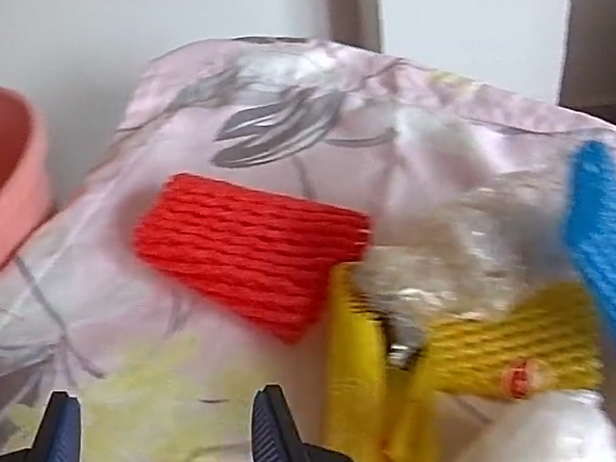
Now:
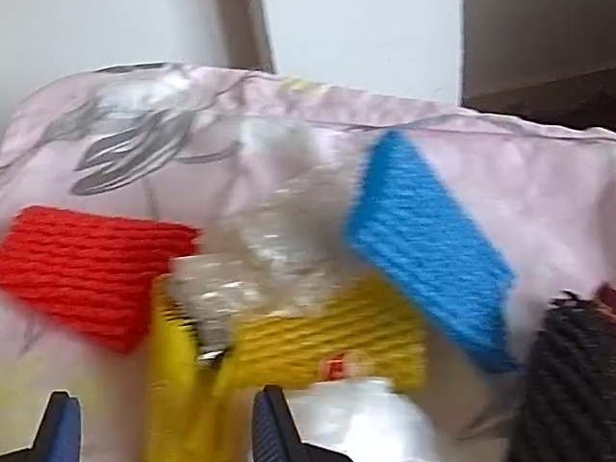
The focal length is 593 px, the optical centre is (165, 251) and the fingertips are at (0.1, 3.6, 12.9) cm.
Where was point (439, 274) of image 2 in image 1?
out of view
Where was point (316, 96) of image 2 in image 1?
[468, 92]
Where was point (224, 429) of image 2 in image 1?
[425, 434]
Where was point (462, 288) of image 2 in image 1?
out of view
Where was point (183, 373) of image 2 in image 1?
[373, 372]
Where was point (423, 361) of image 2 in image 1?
[600, 376]
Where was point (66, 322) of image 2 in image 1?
[225, 304]
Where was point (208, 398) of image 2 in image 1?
[406, 401]
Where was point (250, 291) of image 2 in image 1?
[446, 289]
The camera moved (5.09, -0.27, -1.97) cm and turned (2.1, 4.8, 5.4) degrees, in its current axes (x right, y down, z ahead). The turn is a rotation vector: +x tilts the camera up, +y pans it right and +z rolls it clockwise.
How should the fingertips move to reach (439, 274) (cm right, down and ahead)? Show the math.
In image 1: out of view, so can't triangulate
Estimated depth ≈ 18.4 cm
Right of the camera ≈ 9.2 cm
Down from the camera ≈ 0.8 cm
From the fingertips = (right, down, depth) - fingertips = (9.2, 0.8, 18.4) - (0.1, 3.6, 12.9) = (9.1, -2.8, 5.5) cm
Between the fingers? no
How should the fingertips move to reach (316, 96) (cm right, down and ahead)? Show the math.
In image 1: (468, 92)
Lens distortion: too large to triangulate
Estimated depth ≈ 33.7 cm
Right of the camera ≈ 9.0 cm
Down from the camera ≈ -9.2 cm
From the fingertips = (right, down, depth) - fingertips = (9.0, -9.2, 33.7) - (0.1, 3.6, 12.9) = (8.9, -12.8, 20.8) cm
Between the fingers? no
